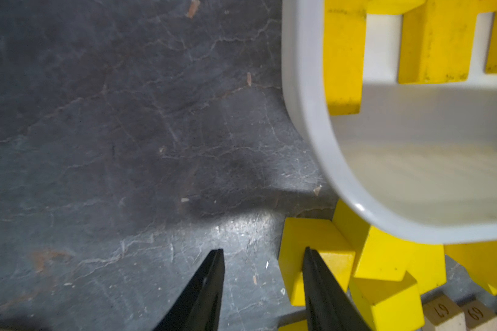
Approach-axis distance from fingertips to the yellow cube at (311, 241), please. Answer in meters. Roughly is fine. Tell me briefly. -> Estimated 0.01 metres.
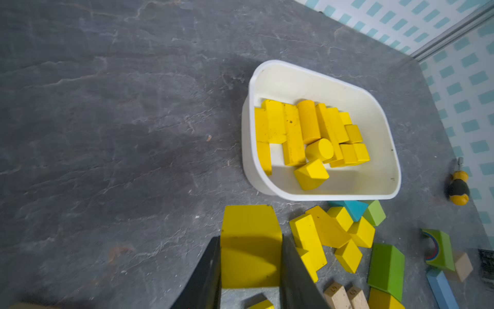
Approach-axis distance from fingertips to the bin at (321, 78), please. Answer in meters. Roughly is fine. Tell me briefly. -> Estimated 0.20 metres.
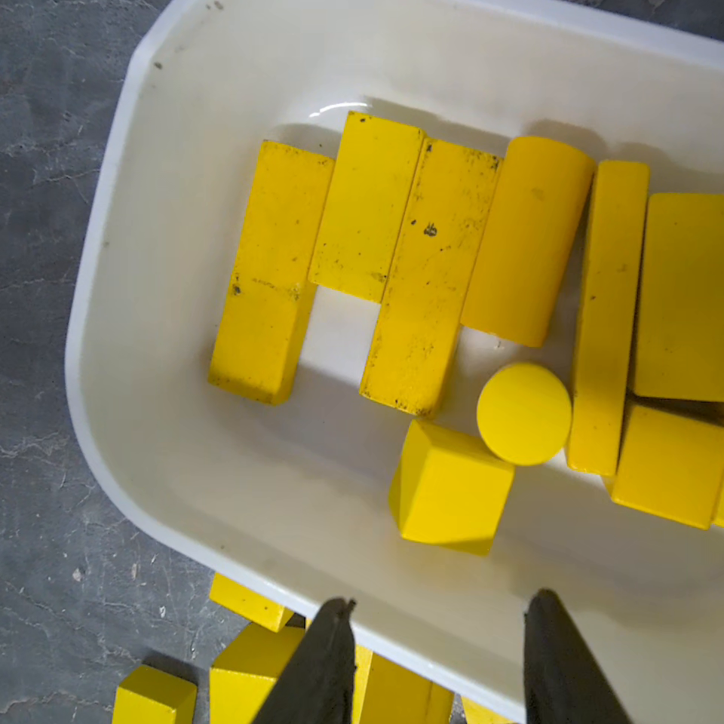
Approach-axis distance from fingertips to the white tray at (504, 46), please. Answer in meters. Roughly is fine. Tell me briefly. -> Estimated 0.10 metres.
